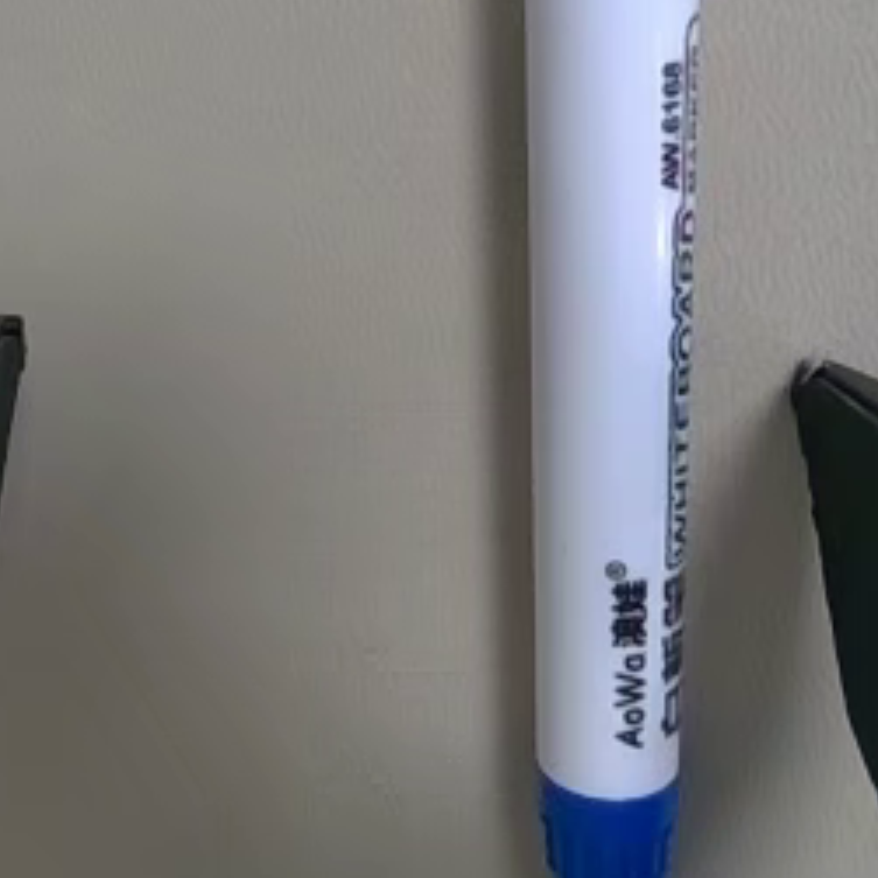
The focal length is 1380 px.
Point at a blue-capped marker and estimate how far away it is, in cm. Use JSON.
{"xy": [610, 274], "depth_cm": 11.6}
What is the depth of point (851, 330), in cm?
12.4
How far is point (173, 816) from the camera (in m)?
0.155
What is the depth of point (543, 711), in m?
0.131
